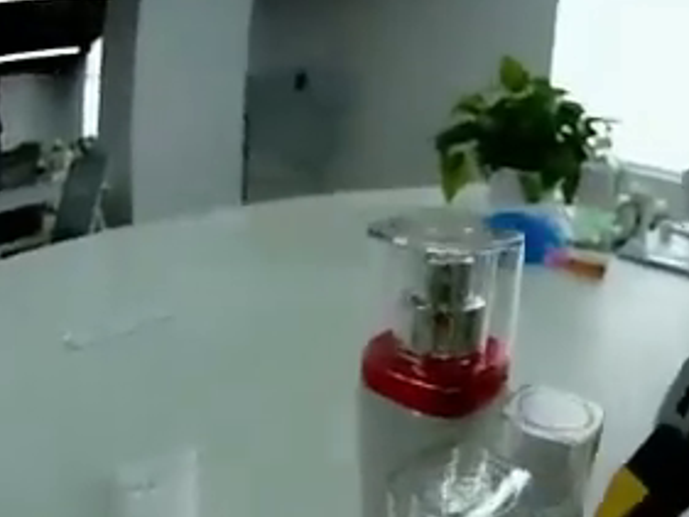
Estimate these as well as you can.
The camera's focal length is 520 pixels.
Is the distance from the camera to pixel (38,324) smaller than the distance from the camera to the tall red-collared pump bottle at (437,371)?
no
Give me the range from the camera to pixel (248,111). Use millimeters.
3921 millimeters
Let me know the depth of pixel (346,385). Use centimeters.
38.9 centimeters
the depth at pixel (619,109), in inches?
85.5 inches
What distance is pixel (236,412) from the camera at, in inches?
13.8 inches
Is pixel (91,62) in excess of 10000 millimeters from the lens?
no
